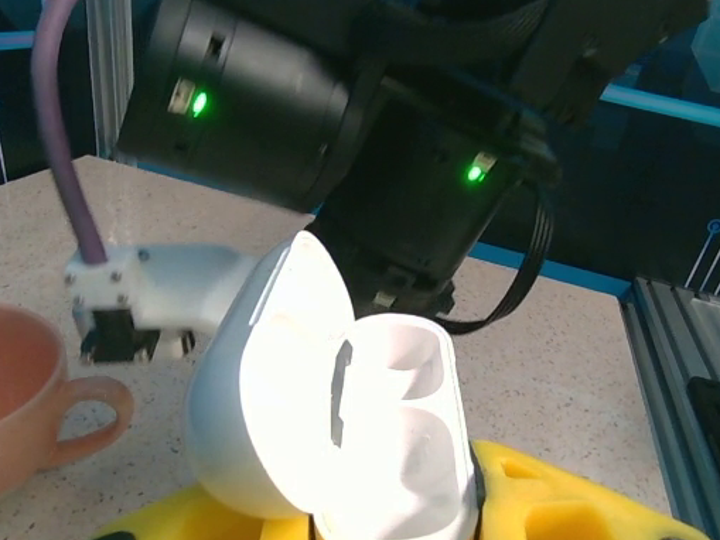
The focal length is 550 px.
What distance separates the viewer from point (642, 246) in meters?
0.660

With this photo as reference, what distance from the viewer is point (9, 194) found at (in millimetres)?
619

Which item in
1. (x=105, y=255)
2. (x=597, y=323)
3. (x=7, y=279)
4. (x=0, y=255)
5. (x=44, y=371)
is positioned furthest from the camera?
(x=597, y=323)

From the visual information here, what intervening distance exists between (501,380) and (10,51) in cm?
62.2

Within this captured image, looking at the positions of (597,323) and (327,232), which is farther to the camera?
(597,323)

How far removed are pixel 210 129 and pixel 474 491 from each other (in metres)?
0.114

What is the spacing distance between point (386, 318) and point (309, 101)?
0.240 feet

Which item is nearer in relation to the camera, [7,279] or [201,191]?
[7,279]

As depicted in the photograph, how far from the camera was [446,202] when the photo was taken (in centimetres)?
17.5

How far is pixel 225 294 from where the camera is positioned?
20.4 centimetres

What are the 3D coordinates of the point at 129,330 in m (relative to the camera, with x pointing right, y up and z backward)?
(-0.081, -0.021, -0.198)

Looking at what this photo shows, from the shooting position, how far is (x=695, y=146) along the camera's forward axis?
599mm

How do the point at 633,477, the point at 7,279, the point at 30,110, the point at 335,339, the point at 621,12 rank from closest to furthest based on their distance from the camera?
the point at 335,339, the point at 621,12, the point at 633,477, the point at 7,279, the point at 30,110

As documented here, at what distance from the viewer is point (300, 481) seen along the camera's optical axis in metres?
0.064

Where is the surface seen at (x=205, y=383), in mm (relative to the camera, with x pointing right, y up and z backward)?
(-17, -13, -63)

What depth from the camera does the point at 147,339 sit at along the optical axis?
7.93 inches

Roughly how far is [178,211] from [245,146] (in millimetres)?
526

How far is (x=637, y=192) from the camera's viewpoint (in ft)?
2.091

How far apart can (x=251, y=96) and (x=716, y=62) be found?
607 millimetres

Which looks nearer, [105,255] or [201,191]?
[105,255]

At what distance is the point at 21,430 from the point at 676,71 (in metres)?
0.658

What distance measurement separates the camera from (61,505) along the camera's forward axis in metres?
0.305

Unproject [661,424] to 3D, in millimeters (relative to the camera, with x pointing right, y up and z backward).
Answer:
(251, -129, -442)
